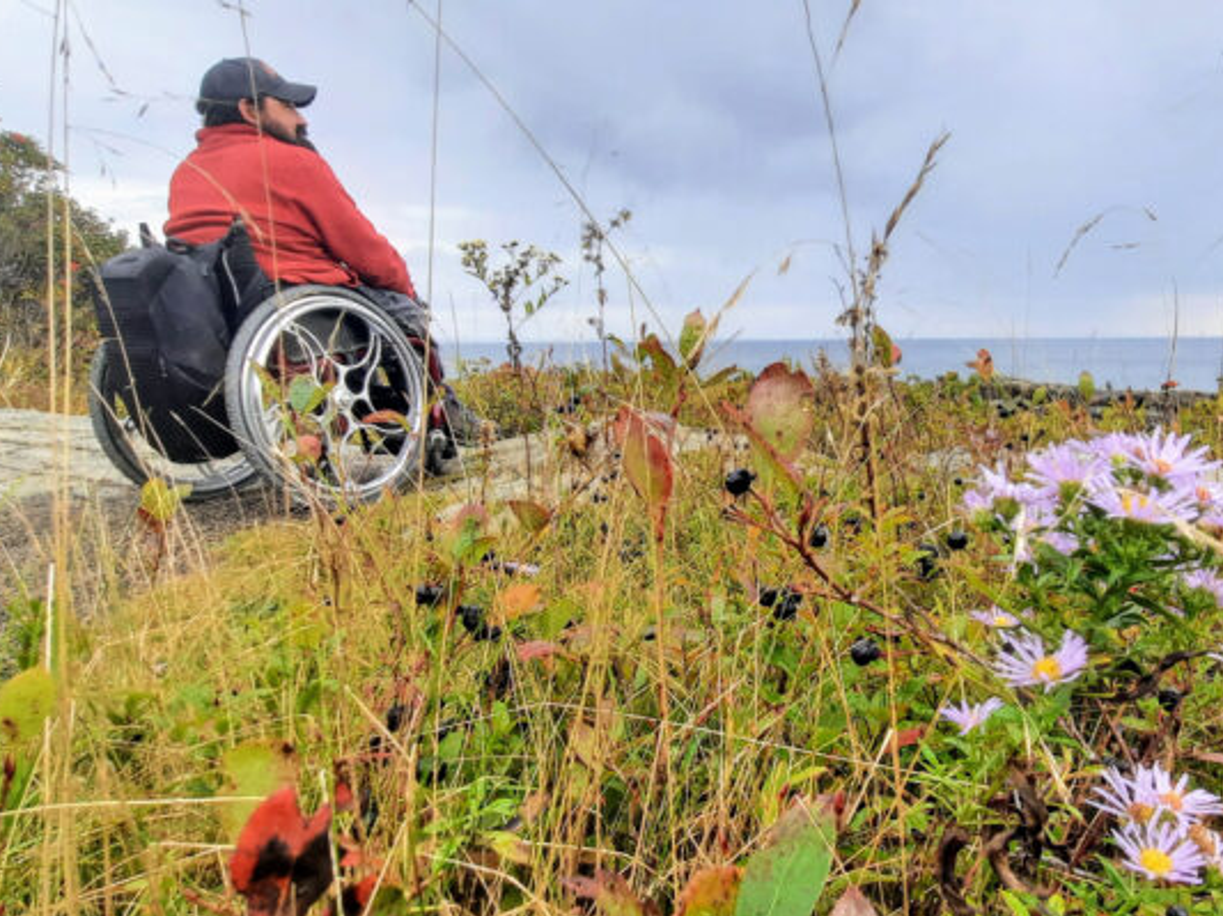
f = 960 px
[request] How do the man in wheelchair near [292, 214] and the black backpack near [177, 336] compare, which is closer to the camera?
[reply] The black backpack.
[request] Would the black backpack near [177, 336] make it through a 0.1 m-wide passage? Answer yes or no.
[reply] No.
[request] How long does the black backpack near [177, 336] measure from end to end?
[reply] 0.52 m.
